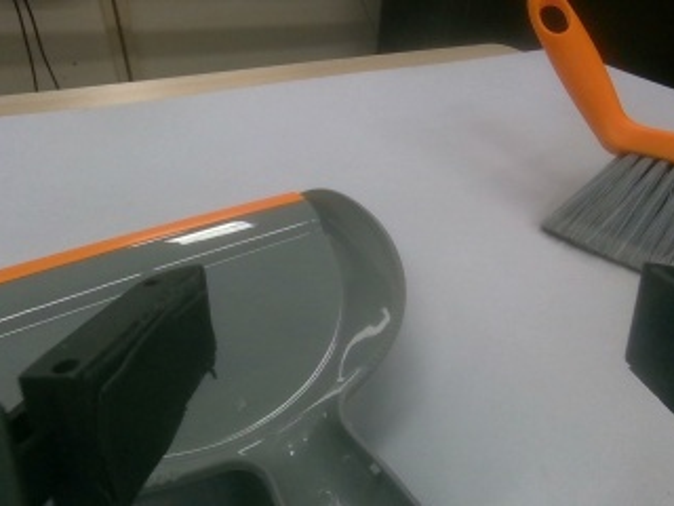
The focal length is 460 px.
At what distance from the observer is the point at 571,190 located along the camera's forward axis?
304 millimetres

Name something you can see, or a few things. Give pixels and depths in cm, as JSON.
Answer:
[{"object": "pan", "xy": [245, 306], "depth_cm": 20.0}]

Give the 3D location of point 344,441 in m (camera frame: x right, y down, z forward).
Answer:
(0.002, 0.053, 0.129)

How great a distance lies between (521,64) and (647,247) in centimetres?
38.1

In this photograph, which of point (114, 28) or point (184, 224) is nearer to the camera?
point (184, 224)

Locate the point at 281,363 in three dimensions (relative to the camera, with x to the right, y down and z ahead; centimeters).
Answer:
(-2.1, 4.3, 17.9)

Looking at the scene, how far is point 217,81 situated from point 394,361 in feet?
1.231

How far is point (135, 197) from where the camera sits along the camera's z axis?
0.857 ft

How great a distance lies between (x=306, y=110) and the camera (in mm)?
371

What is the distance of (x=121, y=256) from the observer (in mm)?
217

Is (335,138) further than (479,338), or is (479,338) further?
(335,138)

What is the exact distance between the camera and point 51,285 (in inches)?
7.83

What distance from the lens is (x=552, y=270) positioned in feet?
0.773

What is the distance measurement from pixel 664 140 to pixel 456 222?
0.122 meters

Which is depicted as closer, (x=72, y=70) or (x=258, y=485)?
(x=258, y=485)

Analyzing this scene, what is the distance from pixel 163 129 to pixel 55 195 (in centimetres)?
9.4

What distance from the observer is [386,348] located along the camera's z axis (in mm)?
188

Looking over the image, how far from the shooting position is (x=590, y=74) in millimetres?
241
